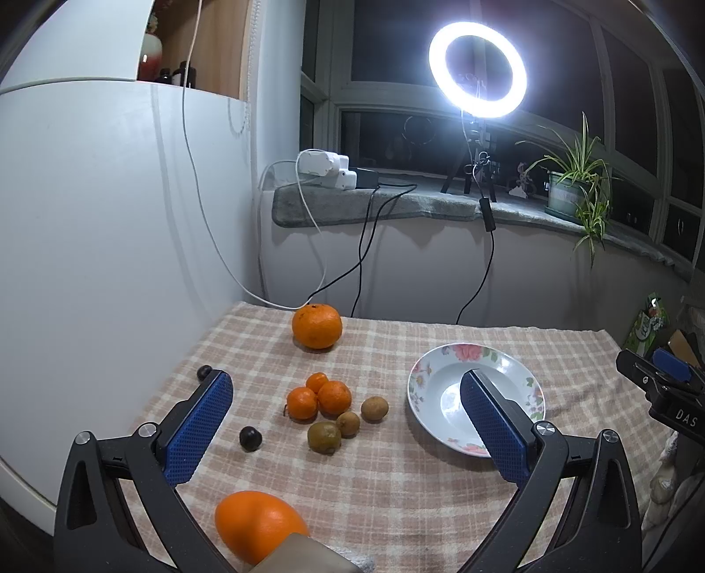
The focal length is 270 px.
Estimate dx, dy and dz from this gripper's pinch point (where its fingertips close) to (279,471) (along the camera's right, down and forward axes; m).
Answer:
(-0.067, 0.139, 0.088)

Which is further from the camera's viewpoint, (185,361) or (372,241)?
(372,241)

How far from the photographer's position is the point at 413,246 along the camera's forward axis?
552 mm

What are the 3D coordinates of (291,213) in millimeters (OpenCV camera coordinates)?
(-116, -165, 540)

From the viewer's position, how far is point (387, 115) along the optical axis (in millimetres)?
1073

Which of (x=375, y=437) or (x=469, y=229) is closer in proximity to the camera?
(x=375, y=437)

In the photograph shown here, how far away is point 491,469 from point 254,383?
30.2 cm

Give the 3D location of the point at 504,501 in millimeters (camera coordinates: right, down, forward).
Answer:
(154, 205, 174)

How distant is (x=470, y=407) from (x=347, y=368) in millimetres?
277

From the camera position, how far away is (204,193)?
0.37 m

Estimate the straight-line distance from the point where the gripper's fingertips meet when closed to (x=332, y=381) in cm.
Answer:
18.2

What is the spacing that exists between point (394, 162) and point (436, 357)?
1.10m

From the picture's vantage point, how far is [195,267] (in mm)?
377

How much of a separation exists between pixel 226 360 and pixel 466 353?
0.34m

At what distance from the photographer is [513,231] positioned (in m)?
0.50

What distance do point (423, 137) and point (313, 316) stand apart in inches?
44.50

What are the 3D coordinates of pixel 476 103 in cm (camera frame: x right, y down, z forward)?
(30.2, -44.4, 46.6)

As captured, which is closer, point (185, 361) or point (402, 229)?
point (185, 361)

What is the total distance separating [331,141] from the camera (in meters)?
1.11

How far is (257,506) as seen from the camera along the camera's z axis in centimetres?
14.1

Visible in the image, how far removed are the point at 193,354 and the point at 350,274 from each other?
368mm

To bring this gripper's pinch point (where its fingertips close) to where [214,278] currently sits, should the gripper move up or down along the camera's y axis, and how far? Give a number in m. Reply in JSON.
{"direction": "up", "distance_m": 0.061}

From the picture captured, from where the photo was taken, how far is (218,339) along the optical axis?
0.40 m

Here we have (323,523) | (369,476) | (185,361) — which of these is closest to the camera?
(323,523)

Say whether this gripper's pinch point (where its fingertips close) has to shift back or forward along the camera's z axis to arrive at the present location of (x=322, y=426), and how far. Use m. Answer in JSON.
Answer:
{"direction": "forward", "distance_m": 0.118}

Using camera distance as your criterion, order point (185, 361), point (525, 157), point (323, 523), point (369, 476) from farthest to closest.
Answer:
point (525, 157) → point (185, 361) → point (369, 476) → point (323, 523)

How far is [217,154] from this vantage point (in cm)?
38.1
